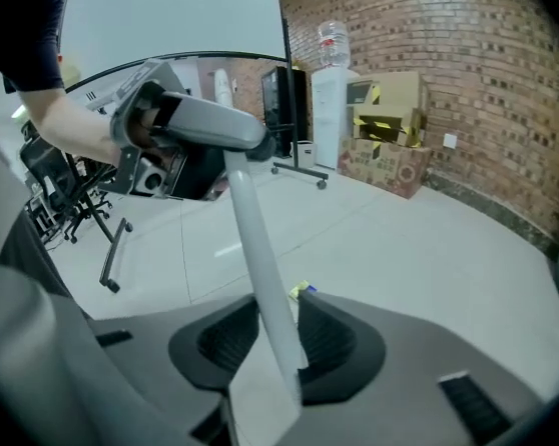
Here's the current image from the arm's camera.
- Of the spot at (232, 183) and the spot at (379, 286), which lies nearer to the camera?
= spot at (232, 183)
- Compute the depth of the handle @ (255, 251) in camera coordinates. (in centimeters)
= 9.9
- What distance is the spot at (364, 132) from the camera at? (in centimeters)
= 77.4
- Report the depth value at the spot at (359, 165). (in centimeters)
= 90.7
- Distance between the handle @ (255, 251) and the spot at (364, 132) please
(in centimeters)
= 104.4
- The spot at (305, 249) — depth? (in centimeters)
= 53.7
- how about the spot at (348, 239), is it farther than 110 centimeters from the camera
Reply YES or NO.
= NO
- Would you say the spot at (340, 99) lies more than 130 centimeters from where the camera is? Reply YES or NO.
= NO
